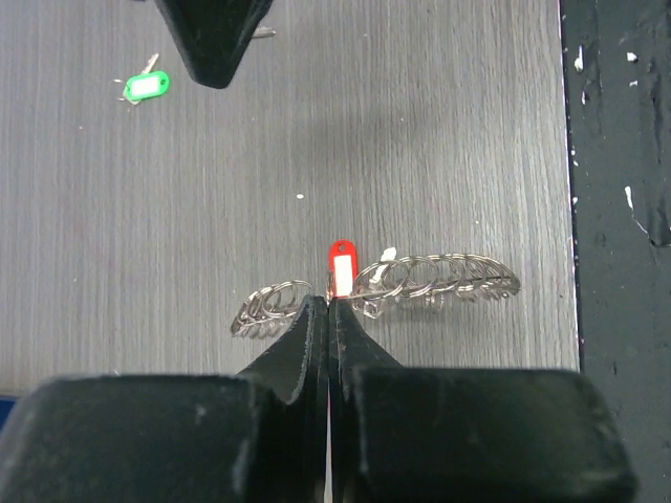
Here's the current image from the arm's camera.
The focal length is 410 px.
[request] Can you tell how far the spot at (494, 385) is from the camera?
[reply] roughly 3 cm
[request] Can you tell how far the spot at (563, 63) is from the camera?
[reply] roughly 27 cm
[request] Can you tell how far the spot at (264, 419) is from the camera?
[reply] roughly 4 cm
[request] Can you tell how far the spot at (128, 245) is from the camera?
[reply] roughly 38 cm
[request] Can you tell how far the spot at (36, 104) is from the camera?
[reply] roughly 44 cm
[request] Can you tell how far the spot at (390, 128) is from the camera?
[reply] roughly 30 cm
